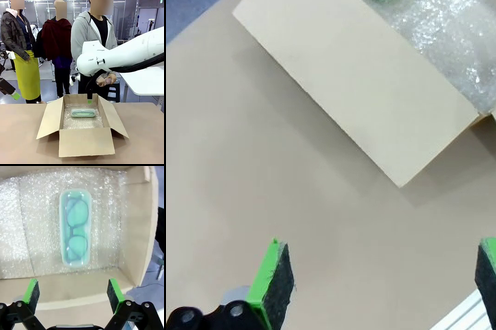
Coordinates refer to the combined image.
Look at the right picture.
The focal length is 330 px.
- distance from camera to the bare table at pixel (261, 179)?
A. 0.455 m
B. 0.239 m
- A. 0.455 m
- Point (344, 245) — depth?
A. 0.438 m
B. 0.176 m
C. 0.277 m
- A. 0.438 m
- What's the range from the camera to point (420, 216)?
A. 0.434 m
B. 0.198 m
C. 0.947 m
- A. 0.434 m
- Judging from the image, how far is point (228, 150) from the bare table at pixel (261, 179)?
A. 0.036 m
B. 0.066 m
- B. 0.066 m
- Tell me the distance between point (344, 245) and point (345, 252). Measure in m.
- 0.009 m
- How long would a straight line from point (420, 216) to point (386, 208) be?
A. 0.012 m
B. 0.047 m
C. 0.030 m
D. 0.019 m
- B. 0.047 m
- What is the distance between the camera and point (386, 208)?
A. 0.854 m
B. 1.666 m
C. 3.250 m
D. 0.438 m
- D. 0.438 m
- How far back from the lens is point (278, 171)?
A. 0.454 m
B. 0.942 m
C. 0.218 m
- A. 0.454 m
